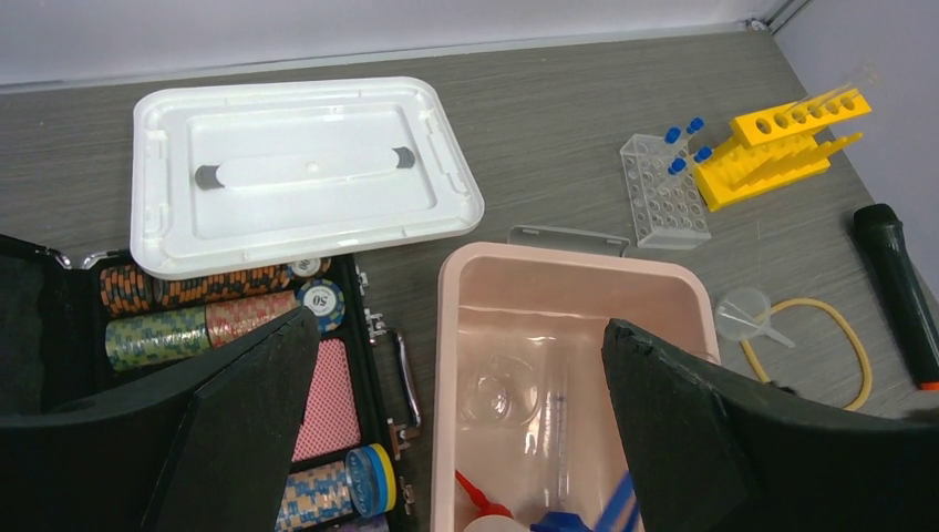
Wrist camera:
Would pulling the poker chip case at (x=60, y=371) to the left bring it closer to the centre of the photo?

No

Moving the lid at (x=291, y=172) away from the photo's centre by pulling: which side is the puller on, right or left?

Left

